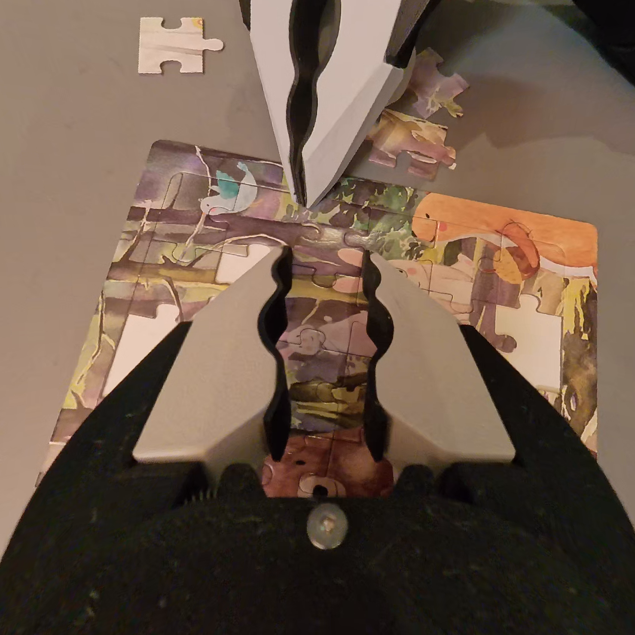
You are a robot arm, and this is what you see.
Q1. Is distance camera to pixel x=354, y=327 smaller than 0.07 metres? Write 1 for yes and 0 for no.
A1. 0

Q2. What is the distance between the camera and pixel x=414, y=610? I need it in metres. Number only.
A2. 0.045

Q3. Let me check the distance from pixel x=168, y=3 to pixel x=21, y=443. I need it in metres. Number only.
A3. 0.218

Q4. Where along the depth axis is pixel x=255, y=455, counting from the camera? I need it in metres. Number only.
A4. 0.073

